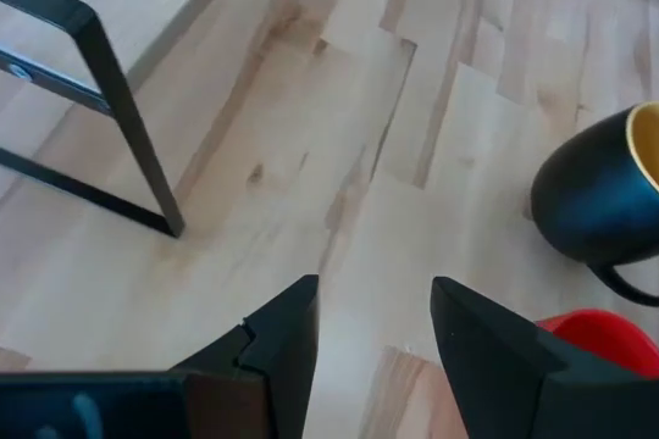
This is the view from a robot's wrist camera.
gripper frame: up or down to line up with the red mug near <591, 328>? down
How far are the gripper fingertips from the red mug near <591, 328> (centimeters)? 17.9 cm
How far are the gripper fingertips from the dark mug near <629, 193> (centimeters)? 22.0 cm
